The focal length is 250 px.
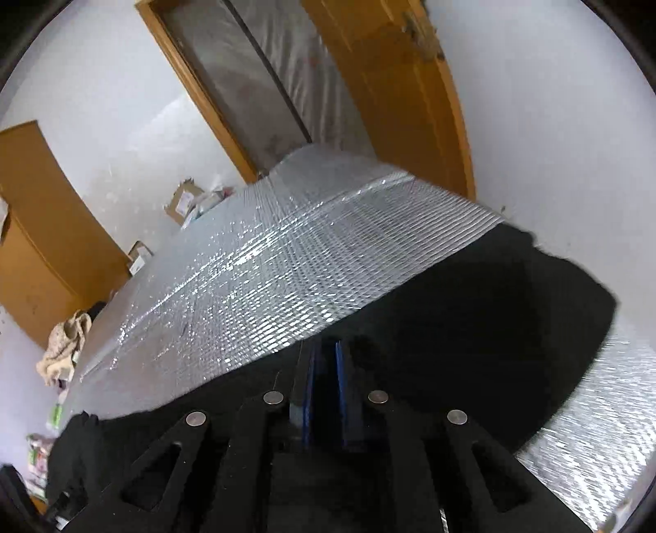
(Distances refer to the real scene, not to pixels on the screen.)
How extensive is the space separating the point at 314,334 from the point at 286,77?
5.394 ft

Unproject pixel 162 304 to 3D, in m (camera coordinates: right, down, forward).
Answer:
(-0.242, 0.033, 0.318)

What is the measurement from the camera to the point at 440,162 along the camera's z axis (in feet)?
2.731

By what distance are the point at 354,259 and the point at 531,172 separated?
33.76 inches

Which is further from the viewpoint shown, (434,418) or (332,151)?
(332,151)

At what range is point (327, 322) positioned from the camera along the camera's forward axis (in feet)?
0.564

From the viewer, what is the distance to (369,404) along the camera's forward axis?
0.075m

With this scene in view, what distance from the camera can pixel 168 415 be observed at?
17.0 cm

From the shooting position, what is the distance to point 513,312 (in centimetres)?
11.3

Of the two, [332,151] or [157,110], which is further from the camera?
[157,110]

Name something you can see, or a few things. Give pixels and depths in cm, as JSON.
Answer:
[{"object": "black garment", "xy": [472, 328], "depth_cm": 12.1}, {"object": "foil mat", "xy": [267, 266], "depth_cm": 25.4}]

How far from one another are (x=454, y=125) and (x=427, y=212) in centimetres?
66.1

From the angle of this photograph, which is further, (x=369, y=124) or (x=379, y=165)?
(x=369, y=124)

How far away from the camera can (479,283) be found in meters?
0.137

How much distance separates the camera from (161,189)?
1.154 metres

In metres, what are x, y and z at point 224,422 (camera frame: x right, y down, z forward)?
(-0.034, 0.046, 0.070)

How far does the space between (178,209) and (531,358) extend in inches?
55.89

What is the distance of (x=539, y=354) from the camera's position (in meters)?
0.091
